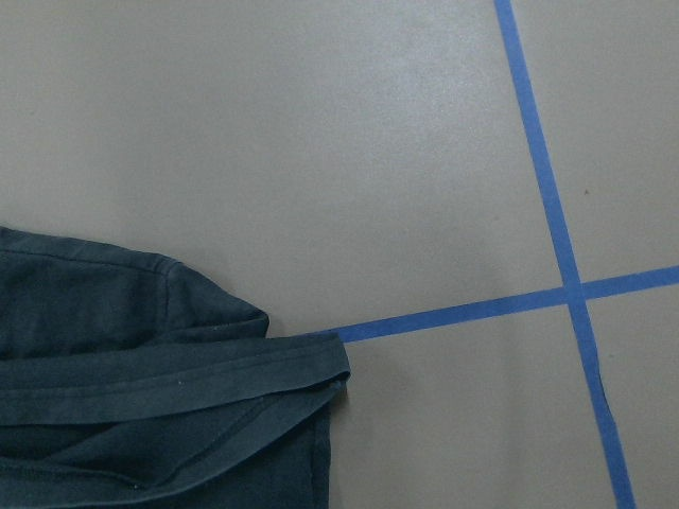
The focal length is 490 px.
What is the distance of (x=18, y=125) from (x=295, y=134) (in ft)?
0.644

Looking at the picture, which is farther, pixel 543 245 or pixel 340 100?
pixel 340 100

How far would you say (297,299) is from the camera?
0.984ft

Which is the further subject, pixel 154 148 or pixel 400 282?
pixel 154 148

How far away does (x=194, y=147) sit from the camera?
323 mm

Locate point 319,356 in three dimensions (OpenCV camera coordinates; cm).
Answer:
(-1.2, 6.0, 28.4)

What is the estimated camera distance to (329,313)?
0.974 feet

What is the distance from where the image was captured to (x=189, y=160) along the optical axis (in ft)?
1.055

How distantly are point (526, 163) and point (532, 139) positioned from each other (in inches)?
0.63

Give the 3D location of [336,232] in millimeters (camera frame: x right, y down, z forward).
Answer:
(-2, -12, 304)

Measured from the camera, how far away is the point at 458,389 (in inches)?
11.11

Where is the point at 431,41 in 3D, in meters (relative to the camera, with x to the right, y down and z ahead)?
(0.058, -0.136, 0.316)

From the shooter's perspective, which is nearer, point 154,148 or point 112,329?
point 112,329

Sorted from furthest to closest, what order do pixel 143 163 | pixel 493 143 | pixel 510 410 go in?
pixel 143 163 > pixel 493 143 > pixel 510 410

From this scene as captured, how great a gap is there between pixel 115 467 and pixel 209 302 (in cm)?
10.6

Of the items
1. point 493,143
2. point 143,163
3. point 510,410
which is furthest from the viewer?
point 143,163

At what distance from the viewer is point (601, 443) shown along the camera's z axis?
270mm

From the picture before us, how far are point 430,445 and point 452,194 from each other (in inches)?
5.83

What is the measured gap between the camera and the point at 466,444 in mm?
278

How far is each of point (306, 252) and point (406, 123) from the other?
10.3 centimetres

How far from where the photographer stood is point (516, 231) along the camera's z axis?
0.292 metres

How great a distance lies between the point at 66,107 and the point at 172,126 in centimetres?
7.9

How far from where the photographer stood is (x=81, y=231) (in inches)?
12.68
